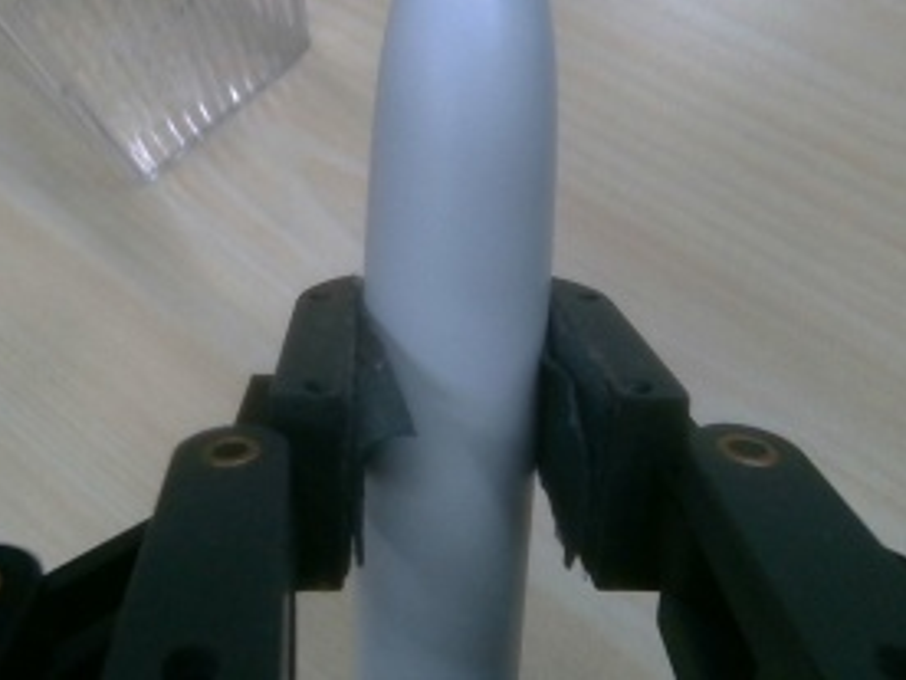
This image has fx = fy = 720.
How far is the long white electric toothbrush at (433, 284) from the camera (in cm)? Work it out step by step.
True size: about 2.3 cm
Edge pixels: (364, 283), (548, 288)
Apparent size = sqrt((548 - 364)^2 + (288 - 283)^2) = 184 px
Distance = focal length * true size / apparent size = 720 * 2.3 / 184 = 9.0 cm
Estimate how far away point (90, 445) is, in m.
0.197
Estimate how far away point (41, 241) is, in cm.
22.0
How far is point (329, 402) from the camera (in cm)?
7.2
